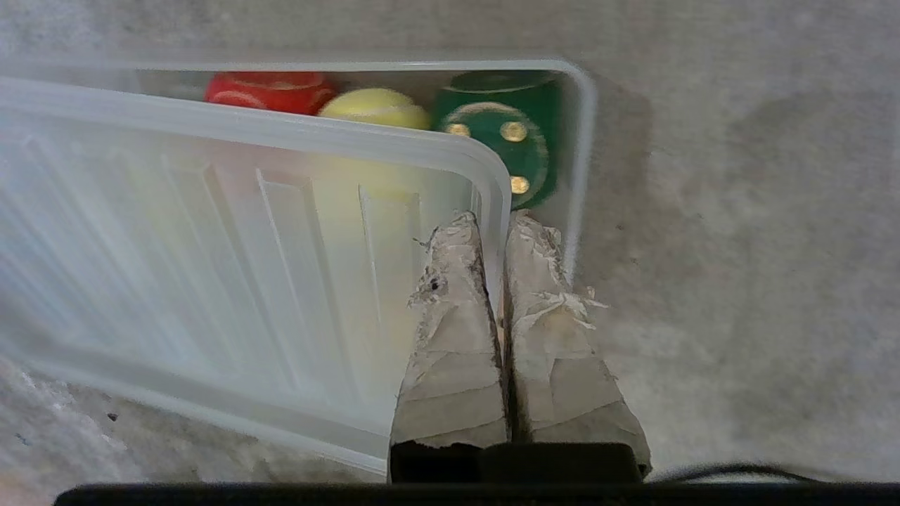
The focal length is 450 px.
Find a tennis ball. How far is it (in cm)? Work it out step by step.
Position in the image: (376, 107)
Edge pixels: (332, 99), (425, 112)
Size in pixels = √((425 - 332)² + (112 - 99)²) = 94 px
Physical size ≈ 4.0 cm
Distance from the camera = focal length · physical size / size in pixels = 450 · 4.0 / 94 = 19.1 cm
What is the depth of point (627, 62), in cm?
18.9
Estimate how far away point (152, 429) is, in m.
0.47
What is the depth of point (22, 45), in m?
0.26
